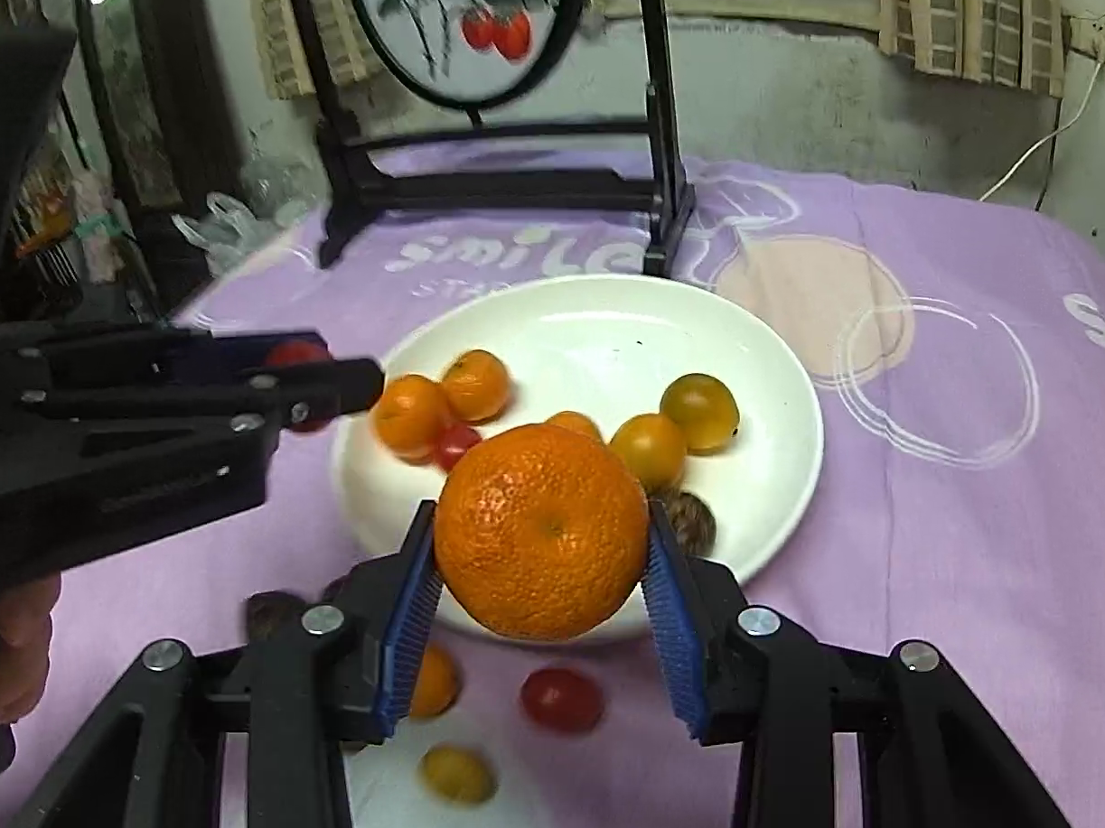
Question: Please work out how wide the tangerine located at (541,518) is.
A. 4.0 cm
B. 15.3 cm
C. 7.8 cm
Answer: A

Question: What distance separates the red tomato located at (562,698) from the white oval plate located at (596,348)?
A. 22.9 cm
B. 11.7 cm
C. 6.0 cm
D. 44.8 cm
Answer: A

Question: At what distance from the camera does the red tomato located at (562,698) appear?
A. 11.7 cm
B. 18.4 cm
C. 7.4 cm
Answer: B

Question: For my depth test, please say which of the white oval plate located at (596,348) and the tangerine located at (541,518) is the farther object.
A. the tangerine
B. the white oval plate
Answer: B

